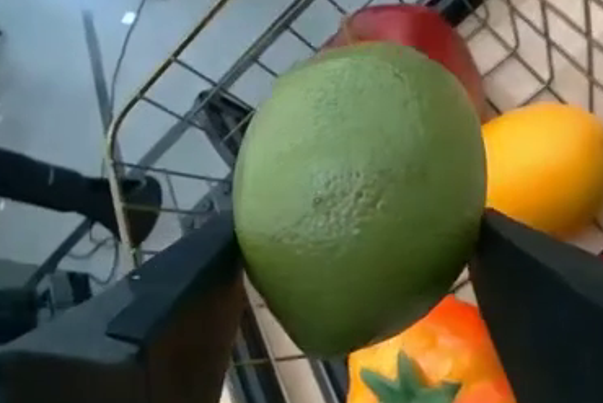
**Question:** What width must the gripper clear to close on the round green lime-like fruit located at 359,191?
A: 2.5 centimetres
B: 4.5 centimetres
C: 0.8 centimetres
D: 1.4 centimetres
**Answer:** B

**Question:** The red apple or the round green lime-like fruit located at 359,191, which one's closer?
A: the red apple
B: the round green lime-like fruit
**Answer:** B

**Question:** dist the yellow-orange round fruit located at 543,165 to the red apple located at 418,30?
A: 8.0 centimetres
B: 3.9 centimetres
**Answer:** A

